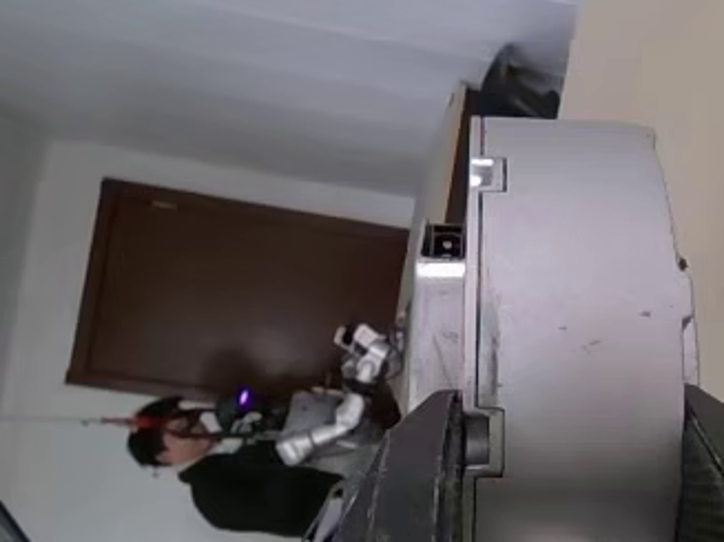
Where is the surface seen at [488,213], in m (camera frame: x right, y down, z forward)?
(0.015, -0.007, 0.103)

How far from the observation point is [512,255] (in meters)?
0.10

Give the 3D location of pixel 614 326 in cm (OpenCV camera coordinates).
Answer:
(2.7, 0.6, 9.1)

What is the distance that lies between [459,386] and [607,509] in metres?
0.02

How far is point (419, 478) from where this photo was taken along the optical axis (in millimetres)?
79

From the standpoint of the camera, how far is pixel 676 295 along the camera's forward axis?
0.09 metres

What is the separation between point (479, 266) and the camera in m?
0.10

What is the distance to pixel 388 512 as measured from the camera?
0.246 feet

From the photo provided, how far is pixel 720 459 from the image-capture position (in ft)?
0.26

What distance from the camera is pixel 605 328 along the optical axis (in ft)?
0.30

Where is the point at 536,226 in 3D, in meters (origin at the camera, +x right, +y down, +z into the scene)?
(0.020, -0.005, 0.100)

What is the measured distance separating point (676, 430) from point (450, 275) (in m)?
0.03

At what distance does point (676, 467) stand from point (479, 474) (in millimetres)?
21

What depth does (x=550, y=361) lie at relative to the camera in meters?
0.09

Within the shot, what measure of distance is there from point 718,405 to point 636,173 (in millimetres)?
33

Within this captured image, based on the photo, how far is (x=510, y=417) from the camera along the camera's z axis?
9.0 centimetres
